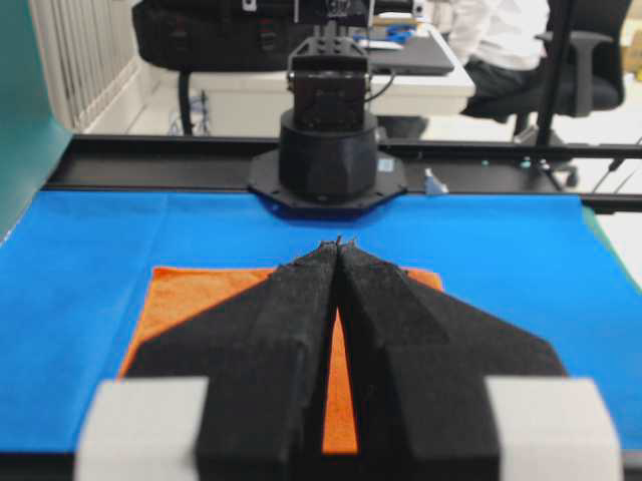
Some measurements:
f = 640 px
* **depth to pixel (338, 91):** 71.3 cm
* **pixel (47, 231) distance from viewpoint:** 74.0 cm
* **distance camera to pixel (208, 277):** 65.0 cm
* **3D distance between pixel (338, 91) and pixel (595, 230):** 34.2 cm
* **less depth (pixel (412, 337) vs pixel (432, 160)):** Pixel (412, 337)
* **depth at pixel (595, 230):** 74.7 cm
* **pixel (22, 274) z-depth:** 66.8 cm
